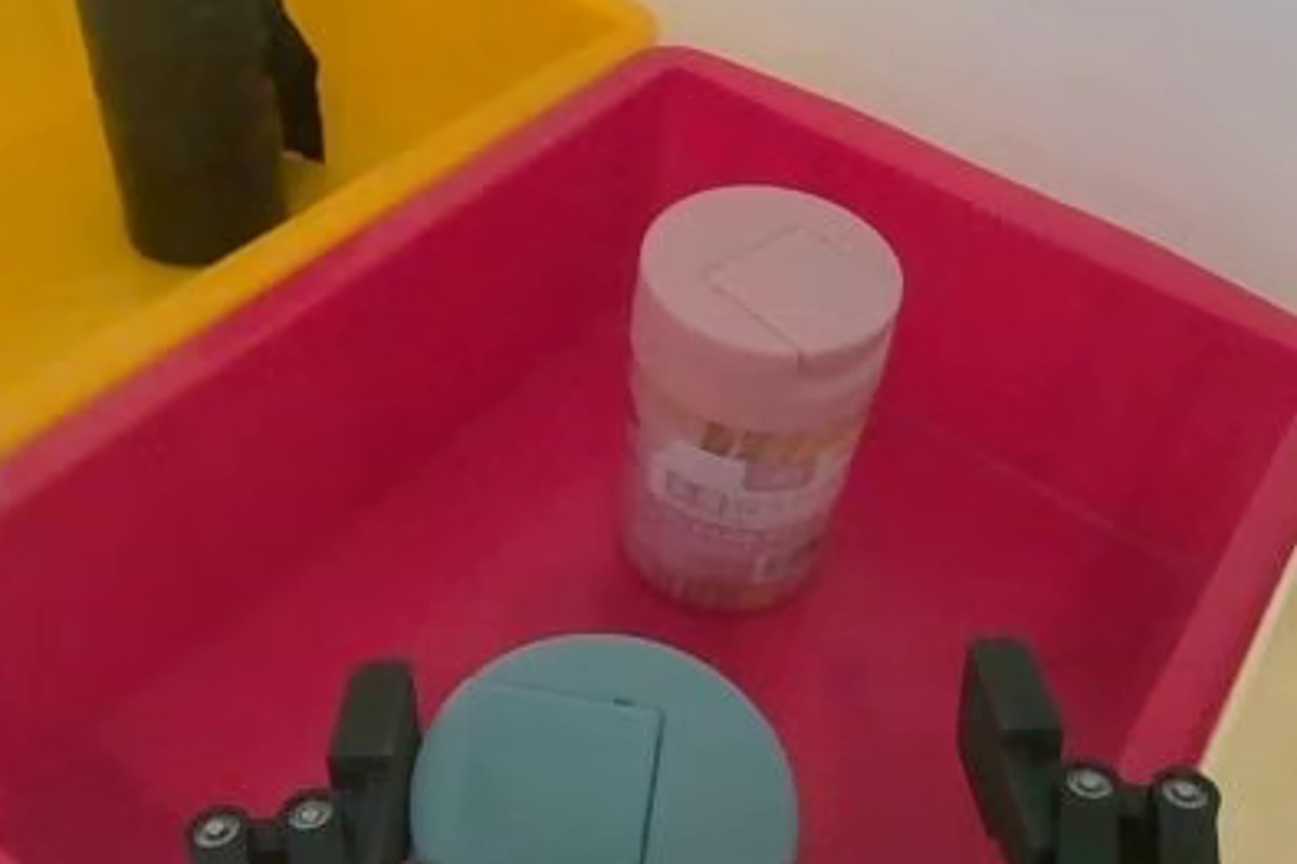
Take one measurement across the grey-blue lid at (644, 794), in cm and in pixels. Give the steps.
Physical size: about 4.7 cm
Opposite edges: (414, 823), (789, 776)
Size in the image = sqrt((789 - 414)^2 + (823 - 776)^2) = 378 px
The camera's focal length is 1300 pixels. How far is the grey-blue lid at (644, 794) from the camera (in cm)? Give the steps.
Depth = focal length * physical size / size in the image = 1300 * 4.7 / 378 = 16.2 cm
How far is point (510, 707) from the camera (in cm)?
16.7
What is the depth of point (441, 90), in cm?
37.0
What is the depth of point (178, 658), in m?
0.26
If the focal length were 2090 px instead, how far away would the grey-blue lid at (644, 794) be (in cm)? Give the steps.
Depth = focal length * physical size / size in the image = 2090 * 4.7 / 378 = 26.0 cm
